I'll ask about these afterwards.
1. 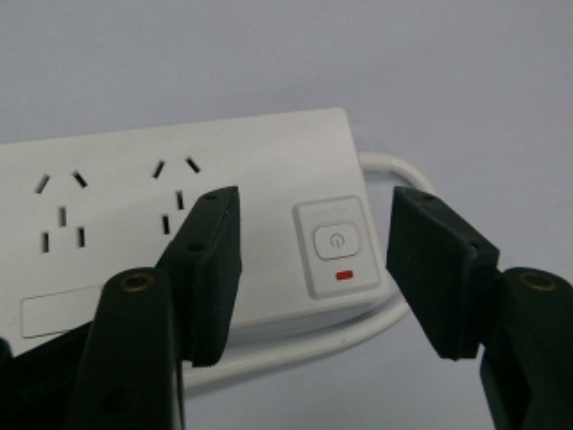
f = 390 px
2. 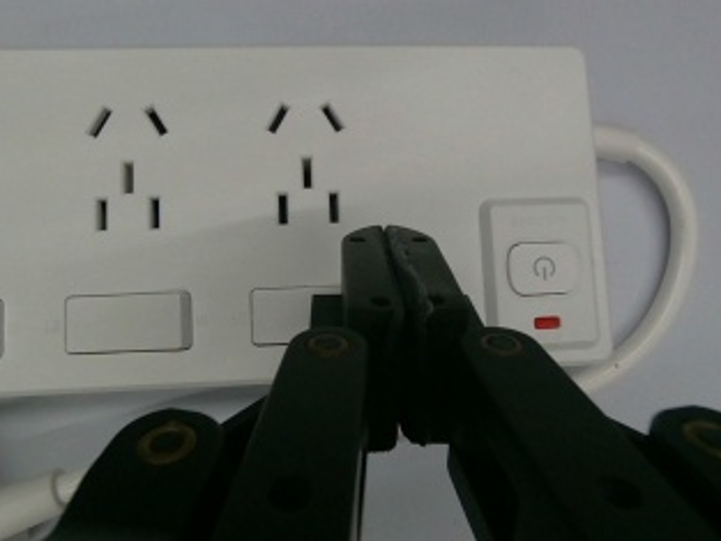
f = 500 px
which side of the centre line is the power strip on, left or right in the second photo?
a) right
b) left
b
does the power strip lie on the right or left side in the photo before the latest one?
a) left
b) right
a
